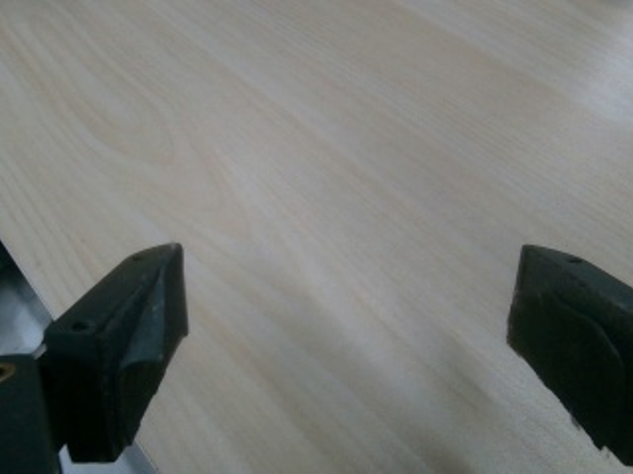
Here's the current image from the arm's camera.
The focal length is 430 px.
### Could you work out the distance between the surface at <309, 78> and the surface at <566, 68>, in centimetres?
10.4 cm

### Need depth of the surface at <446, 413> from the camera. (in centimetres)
12.0 cm

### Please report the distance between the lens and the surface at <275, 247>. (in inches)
5.7 in

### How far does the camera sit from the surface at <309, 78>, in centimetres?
17.9 cm

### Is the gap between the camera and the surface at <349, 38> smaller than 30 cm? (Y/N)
Y

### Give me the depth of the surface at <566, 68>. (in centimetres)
17.5 cm

